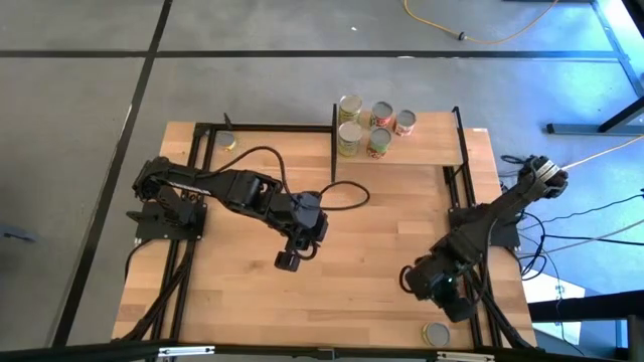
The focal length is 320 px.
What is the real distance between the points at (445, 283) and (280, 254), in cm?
38.7
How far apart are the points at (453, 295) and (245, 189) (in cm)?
54.0
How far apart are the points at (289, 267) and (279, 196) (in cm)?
16.2
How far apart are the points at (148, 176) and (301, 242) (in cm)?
32.5
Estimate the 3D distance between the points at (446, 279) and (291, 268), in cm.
35.9
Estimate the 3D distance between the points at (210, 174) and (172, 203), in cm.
28.6
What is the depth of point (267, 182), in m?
0.605
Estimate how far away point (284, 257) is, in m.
0.657
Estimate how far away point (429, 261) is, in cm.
68.8
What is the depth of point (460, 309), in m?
0.709
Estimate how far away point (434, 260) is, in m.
0.688
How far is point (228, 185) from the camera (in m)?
0.571
